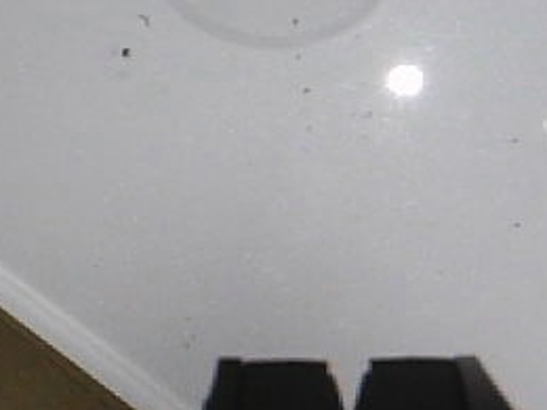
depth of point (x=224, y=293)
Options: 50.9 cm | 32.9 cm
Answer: 32.9 cm
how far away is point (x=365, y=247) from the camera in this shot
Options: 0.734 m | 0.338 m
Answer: 0.338 m
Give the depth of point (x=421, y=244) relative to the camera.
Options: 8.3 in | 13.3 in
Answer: 13.3 in
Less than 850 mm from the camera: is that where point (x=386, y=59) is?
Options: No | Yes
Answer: Yes
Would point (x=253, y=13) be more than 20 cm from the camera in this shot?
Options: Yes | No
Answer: Yes
